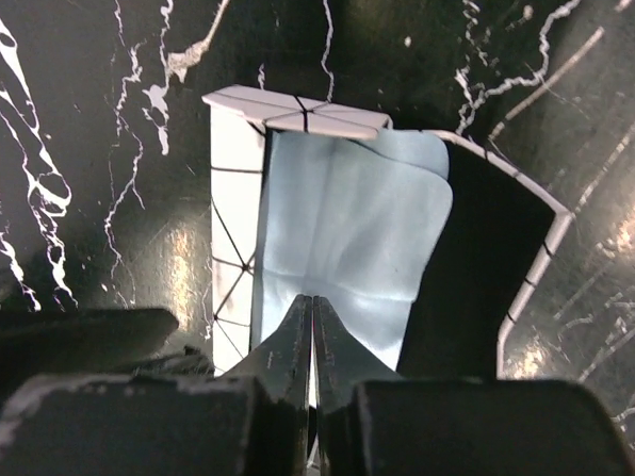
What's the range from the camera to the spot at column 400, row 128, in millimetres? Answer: Approximately 129 mm
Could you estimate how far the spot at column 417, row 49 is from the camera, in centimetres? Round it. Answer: Approximately 12 cm
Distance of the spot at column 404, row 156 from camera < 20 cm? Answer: Yep
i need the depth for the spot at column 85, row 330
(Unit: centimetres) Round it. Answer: Approximately 12 cm
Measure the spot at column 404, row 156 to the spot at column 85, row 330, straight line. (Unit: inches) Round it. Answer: Approximately 4 in
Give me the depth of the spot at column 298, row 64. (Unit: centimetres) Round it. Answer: Approximately 13 cm
